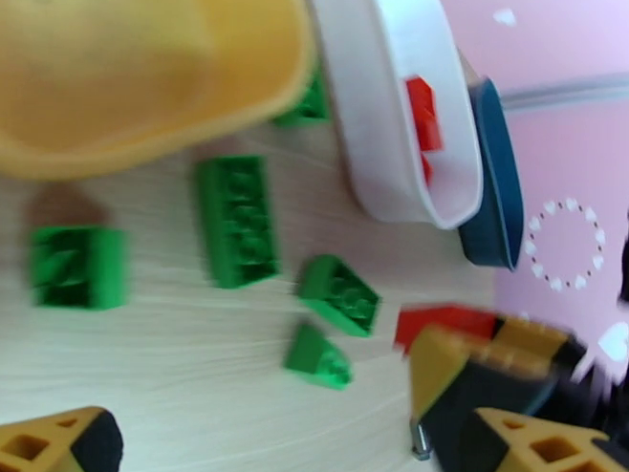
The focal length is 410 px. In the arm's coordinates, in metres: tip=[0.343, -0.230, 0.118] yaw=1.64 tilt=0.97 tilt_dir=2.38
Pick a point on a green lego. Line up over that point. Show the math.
Green lego: at (76, 261)
Where the gripper would land: (114, 365)
Offset right in the picture ≈ -0.025 m
Offset up in the picture ≈ 0.045 m
Picture right, in the arm's axes = (cos(yaw), sin(yaw)) = (cos(1.64), sin(1.64)) = (-0.069, 0.998)
Picture up, in the arm's axes = (-sin(yaw), cos(yaw)) = (-0.998, -0.069)
Move = offset right × picture right + offset up × picture up = -0.025 × (-0.069, 0.998) + 0.045 × (-0.998, -0.069) = (-0.043, -0.028) m
Target = tip + move = (0.343, -0.230) + (-0.043, -0.028) = (0.300, -0.258) m
Length of the move = √((-0.043)² + (-0.028)²) = 0.051 m
Lined up before the move (within 0.02 m)? 0.051 ≥ 0.02, so no
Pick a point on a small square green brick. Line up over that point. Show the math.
Small square green brick: at (313, 110)
Where the gripper would land: (114, 365)
Offset right in the picture ≈ 0.110 m
Offset up in the picture ≈ 0.146 m
Picture right, in the arm's axes = (cos(yaw), sin(yaw)) = (cos(1.64), sin(1.64)) = (-0.069, 0.998)
Picture up, in the arm's axes = (-sin(yaw), cos(yaw)) = (-0.998, -0.069)
Move = offset right × picture right + offset up × picture up = 0.110 × (-0.069, 0.998) + 0.146 × (-0.998, -0.069) = (-0.153, 0.100) m
Target = tip + move = (0.343, -0.230) + (-0.153, 0.100) = (0.190, -0.130) m
Length of the move = √((-0.153)² + 0.100²) = 0.183 m
Lined up before the move (within 0.02 m)? 0.183 ≥ 0.02, so no
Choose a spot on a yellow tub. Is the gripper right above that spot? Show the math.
Yellow tub: at (79, 59)
Where the gripper would land: (114, 365)
Offset right in the picture ≈ -0.033 m
Offset up in the picture ≈ 0.137 m
Picture right, in the arm's axes = (cos(yaw), sin(yaw)) = (cos(1.64), sin(1.64)) = (-0.069, 0.998)
Picture up, in the arm's axes = (-sin(yaw), cos(yaw)) = (-0.998, -0.069)
Move = offset right × picture right + offset up × picture up = -0.033 × (-0.069, 0.998) + 0.137 × (-0.998, -0.069) = (-0.134, -0.042) m
Target = tip + move = (0.343, -0.230) + (-0.134, -0.042) = (0.209, -0.272) m
Length of the move = √((-0.134)² + (-0.042)²) = 0.140 m
Lined up (within 0.02 m)? 0.140 ≥ 0.02, so no
